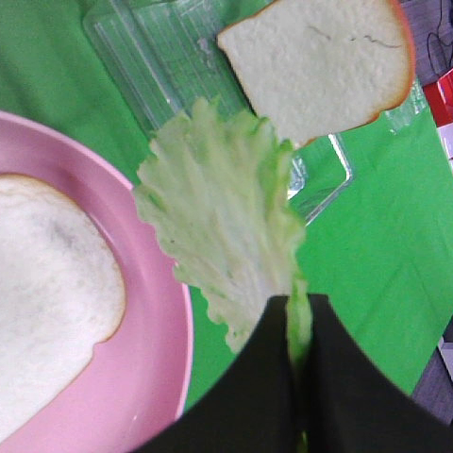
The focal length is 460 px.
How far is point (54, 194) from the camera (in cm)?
22.6
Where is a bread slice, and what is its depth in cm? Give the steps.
Pixel: (319, 65)
Edge pixels: (250, 100), (404, 16)
Span in pixels = sqrt((404 - 250)^2 + (100 - 16)^2) = 175 px
Actual span ≈ 13.1 cm
Distance from the camera = focal length * actual span / span in pixels = 460 * 13.1 / 175 = 34.4 cm
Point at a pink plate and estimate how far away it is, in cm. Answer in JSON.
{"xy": [128, 394], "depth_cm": 24.5}
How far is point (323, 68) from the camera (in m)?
0.33
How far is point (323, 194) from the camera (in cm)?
36.3
